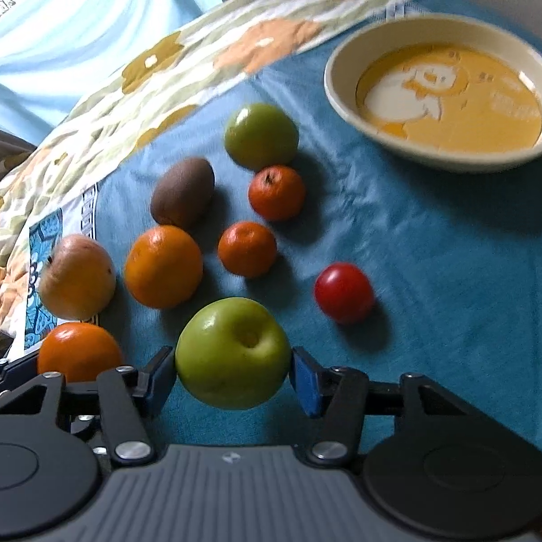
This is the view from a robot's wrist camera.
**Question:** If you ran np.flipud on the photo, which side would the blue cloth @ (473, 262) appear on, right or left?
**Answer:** right

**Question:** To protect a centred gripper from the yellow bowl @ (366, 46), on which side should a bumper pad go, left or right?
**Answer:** right

